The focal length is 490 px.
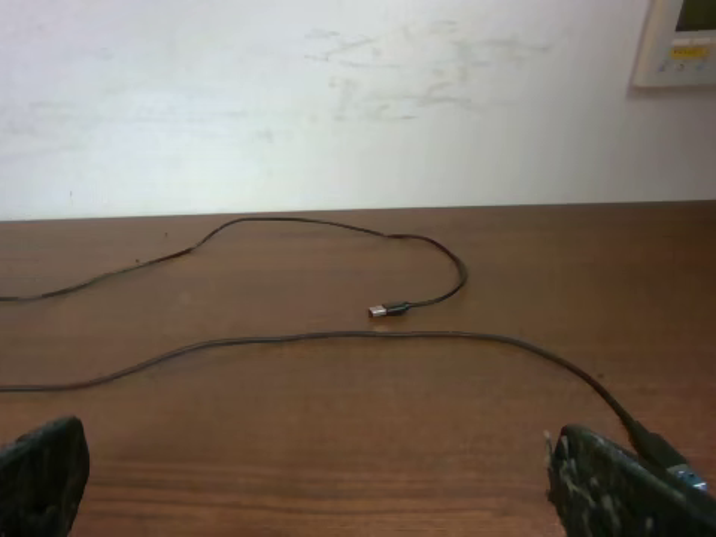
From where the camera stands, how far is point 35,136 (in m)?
0.565

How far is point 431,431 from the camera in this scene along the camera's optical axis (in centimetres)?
31.3

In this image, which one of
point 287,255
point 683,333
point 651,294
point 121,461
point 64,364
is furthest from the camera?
point 287,255

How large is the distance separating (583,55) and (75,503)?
0.615 metres

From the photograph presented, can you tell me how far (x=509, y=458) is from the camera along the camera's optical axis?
0.969 ft

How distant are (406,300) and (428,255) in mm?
87

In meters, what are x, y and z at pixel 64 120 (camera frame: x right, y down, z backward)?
(-0.354, -0.179, -0.558)

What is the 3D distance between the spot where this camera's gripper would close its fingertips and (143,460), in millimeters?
247

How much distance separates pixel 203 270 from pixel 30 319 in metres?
0.163

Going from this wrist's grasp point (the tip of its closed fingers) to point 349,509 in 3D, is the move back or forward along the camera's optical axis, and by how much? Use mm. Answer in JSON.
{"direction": "forward", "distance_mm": 171}

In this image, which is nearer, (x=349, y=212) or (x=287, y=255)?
(x=287, y=255)

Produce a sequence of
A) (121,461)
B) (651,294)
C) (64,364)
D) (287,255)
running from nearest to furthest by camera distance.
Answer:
(121,461) < (64,364) < (651,294) < (287,255)

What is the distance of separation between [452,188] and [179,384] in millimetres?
411

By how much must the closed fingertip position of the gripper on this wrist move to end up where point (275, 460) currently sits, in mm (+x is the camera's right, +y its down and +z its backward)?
(-44, 82, -197)

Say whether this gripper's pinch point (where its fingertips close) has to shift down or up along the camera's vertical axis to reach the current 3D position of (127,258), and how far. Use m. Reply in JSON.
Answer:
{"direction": "up", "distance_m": 0.045}

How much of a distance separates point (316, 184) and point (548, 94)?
0.941 feet

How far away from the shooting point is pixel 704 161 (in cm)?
61.2

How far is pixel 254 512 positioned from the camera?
0.861 ft

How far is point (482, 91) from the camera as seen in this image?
22.08 inches

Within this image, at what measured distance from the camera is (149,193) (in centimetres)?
60.6

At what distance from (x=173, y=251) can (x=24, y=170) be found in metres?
0.249

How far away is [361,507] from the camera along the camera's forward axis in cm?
26.6

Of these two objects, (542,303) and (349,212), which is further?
(349,212)

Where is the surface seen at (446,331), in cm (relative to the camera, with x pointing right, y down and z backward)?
(7.2, 5.2, -40.2)

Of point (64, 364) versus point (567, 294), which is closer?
point (64, 364)

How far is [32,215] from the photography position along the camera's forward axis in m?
0.616

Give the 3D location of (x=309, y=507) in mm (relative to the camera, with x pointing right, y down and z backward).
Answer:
(-27, 132, -265)
